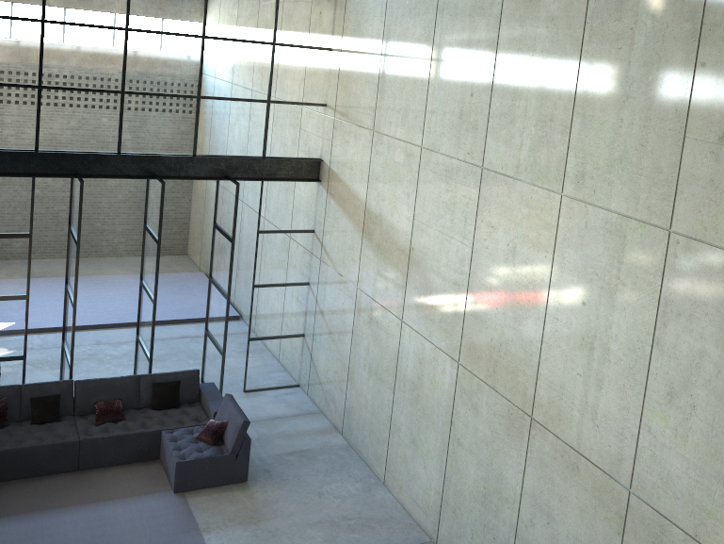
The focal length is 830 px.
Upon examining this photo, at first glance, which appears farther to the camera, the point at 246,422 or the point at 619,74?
the point at 246,422

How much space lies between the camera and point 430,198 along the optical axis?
10128mm

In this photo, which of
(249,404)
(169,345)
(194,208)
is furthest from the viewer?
(194,208)

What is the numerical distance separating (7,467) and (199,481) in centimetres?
232

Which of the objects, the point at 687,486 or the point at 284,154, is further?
the point at 284,154

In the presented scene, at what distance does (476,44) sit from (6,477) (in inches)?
305

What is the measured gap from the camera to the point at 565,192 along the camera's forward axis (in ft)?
25.7

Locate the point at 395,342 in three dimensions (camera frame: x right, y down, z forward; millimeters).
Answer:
(452, 909, 11095)

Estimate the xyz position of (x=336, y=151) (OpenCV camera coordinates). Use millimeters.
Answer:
(-394, -1853, 12648)

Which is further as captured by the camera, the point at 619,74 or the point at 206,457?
the point at 206,457

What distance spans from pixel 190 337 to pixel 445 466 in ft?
23.6

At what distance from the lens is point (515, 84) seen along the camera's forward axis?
844 centimetres

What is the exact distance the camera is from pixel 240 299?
56.2 feet

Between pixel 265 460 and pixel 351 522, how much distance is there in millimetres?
1784

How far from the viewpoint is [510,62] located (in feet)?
27.9

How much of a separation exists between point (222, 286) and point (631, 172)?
754 cm

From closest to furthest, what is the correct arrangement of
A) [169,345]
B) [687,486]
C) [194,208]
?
[687,486], [169,345], [194,208]

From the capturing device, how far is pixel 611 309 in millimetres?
7355

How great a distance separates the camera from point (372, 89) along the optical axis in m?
11.5

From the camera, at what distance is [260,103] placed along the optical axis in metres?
12.5

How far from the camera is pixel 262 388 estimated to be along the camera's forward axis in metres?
14.0

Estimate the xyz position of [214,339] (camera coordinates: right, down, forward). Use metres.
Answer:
(-2.31, 1.03, 13.39)

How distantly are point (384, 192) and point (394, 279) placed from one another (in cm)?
119
